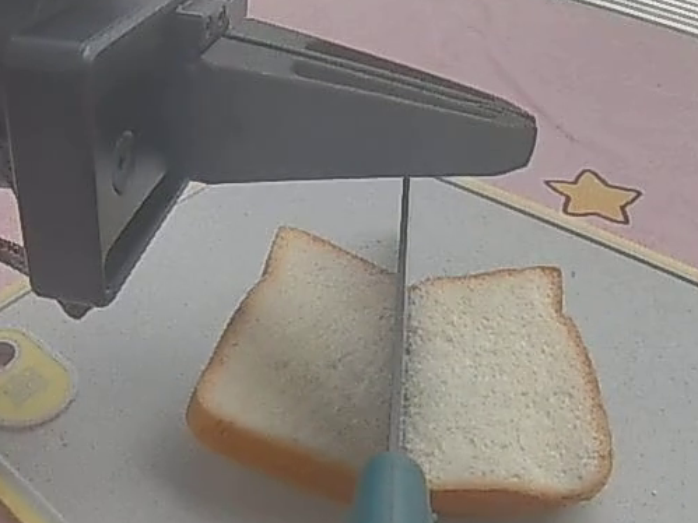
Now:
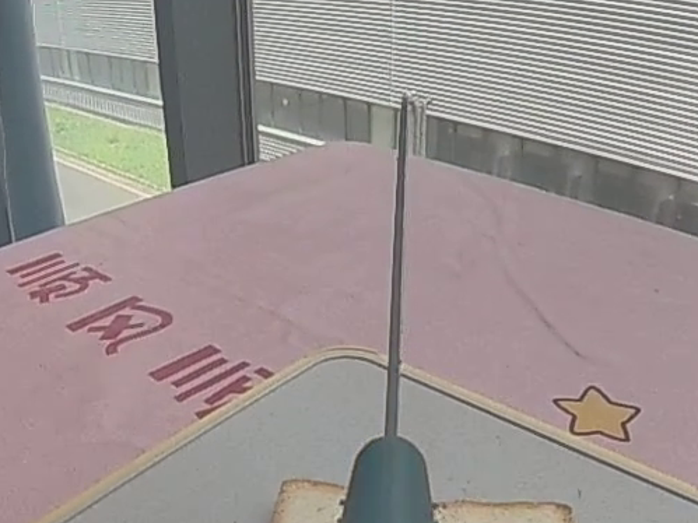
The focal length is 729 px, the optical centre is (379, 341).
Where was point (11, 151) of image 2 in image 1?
out of view
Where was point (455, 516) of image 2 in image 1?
[427, 297]
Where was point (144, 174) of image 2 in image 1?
hidden
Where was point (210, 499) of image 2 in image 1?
[159, 278]
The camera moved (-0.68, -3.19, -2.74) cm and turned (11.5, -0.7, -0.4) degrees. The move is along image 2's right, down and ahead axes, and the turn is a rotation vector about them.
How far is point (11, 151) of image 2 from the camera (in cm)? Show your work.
Same point in image 1: out of view, so can't triangulate
Depth by eye ≈ 166.7 cm
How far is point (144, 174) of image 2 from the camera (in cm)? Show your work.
Same point in image 1: hidden, so can't triangulate
Depth by eye ≈ 177.3 cm
